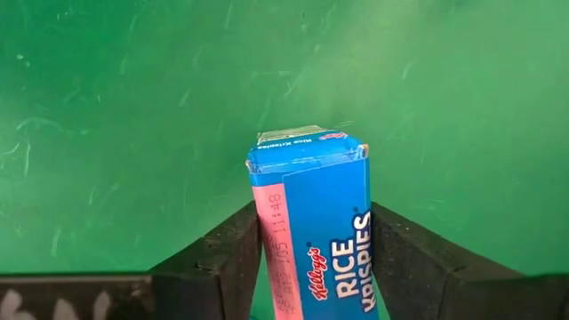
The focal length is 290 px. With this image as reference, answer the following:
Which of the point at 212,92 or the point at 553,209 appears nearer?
the point at 212,92

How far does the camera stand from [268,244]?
0.299ft

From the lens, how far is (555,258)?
0.750 feet

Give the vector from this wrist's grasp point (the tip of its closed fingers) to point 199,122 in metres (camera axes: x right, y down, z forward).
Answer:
(-0.072, -0.048, 0.094)

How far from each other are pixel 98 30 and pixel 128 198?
117 millimetres

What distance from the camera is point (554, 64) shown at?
206 mm

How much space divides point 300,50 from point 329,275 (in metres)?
0.157

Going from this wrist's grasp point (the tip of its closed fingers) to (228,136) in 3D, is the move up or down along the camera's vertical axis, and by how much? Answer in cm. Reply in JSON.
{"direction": "up", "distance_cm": 3.8}

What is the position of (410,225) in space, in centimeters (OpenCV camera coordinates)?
(3.6, 1.8, 8.3)

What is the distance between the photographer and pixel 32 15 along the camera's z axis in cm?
18.9

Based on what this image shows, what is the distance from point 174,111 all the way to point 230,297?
16.5 centimetres

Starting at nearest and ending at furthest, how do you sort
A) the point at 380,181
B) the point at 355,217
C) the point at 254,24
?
the point at 355,217 → the point at 254,24 → the point at 380,181

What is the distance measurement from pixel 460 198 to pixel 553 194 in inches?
2.88

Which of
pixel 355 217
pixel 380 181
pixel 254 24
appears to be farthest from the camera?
pixel 380 181

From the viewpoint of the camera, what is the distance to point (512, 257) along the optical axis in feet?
0.747

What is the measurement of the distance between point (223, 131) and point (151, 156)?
5.5 centimetres

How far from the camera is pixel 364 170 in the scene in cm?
8.6

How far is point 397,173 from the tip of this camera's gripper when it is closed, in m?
0.128

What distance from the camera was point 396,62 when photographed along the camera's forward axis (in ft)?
0.664

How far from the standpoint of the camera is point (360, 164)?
0.279 feet

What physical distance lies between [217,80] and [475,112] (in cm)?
18.8

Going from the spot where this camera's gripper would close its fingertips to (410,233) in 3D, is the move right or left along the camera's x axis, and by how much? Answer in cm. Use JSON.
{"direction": "right", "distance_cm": 2.3}

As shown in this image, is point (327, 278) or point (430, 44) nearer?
point (327, 278)

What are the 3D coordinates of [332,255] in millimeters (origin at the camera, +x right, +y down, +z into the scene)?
(14, 29, 89)

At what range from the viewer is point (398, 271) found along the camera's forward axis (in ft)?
0.257

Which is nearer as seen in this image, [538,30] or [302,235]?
[302,235]

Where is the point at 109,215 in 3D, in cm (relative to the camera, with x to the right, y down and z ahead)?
(-13.1, 3.9, 21.2)
